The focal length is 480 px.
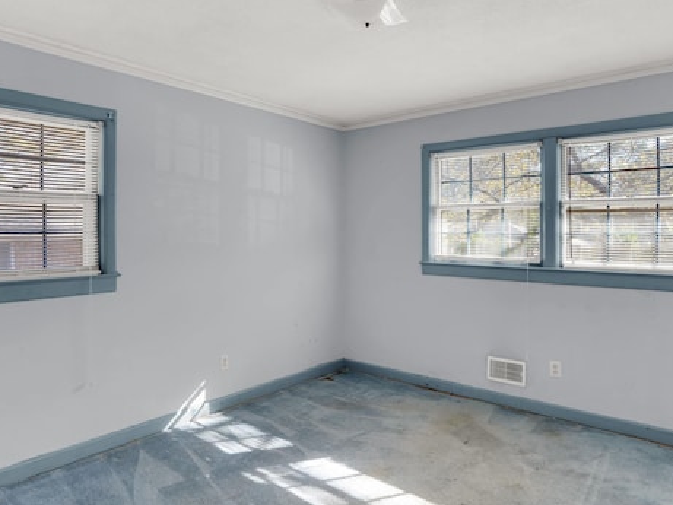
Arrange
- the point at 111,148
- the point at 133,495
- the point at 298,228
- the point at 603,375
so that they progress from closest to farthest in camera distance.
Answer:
1. the point at 133,495
2. the point at 111,148
3. the point at 603,375
4. the point at 298,228

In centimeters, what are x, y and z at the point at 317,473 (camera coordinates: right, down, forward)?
(-12, 133, 291)

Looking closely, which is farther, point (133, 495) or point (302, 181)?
point (302, 181)

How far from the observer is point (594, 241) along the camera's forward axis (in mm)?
3728

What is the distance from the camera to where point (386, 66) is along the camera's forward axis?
332cm

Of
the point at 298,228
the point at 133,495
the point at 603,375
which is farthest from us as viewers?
the point at 298,228

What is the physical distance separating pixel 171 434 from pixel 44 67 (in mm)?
2549

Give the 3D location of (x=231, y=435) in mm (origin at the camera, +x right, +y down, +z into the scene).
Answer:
(-755, 1307, 3414)

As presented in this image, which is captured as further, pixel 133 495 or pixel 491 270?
pixel 491 270

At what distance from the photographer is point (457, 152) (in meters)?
4.33

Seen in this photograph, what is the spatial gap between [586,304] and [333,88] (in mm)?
2520

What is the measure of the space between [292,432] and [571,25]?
3.11m

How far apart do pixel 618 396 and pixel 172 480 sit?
3.11 meters

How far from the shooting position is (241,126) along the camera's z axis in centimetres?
400

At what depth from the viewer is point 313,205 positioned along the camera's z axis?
15.6 feet

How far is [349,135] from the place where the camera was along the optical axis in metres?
5.04

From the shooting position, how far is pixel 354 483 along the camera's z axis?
2806 millimetres

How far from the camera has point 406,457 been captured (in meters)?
3.15

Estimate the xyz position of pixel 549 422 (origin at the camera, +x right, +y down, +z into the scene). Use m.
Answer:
(1.61, 1.29, 3.76)

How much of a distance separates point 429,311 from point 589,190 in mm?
1644

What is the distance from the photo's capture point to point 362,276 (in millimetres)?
5001

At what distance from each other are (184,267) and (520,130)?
2.87m

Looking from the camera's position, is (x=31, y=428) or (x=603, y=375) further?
(x=603, y=375)
